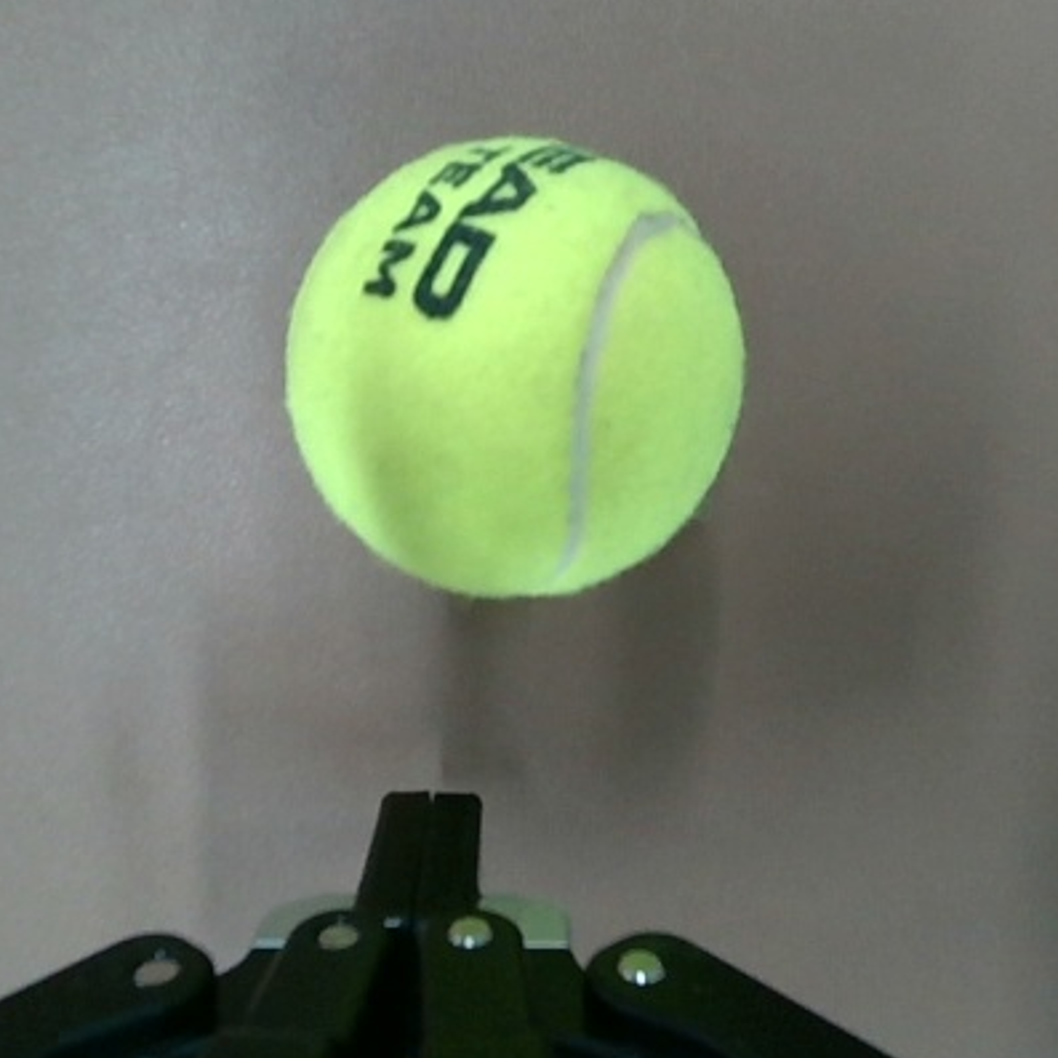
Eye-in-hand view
Question: For a two-finger grasp, how wide is the tennis ball?
Answer: Roughly 61 mm.

Question: Guess how far the tennis ball is from the lens.
Answer: I'd say 122 mm.

